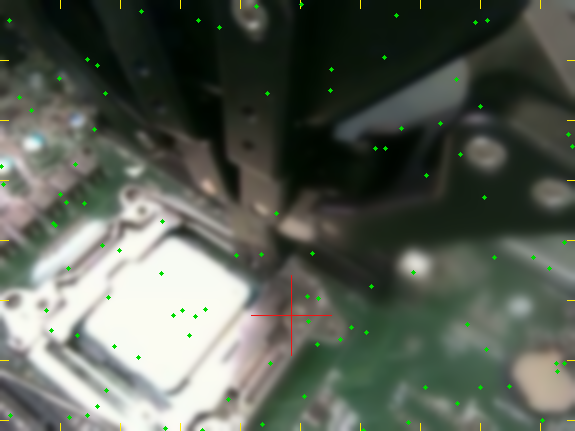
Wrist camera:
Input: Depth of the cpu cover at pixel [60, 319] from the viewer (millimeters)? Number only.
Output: 149
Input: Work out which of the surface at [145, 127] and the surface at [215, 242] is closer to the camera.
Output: surface at [145, 127]
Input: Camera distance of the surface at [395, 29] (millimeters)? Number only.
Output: 63
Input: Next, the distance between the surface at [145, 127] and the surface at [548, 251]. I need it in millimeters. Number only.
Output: 145
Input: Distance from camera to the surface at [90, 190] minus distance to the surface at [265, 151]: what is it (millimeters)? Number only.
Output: 94
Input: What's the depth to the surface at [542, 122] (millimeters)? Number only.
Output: 65
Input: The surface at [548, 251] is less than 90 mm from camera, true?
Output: no
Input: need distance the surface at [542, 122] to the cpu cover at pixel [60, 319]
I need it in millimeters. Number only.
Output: 146
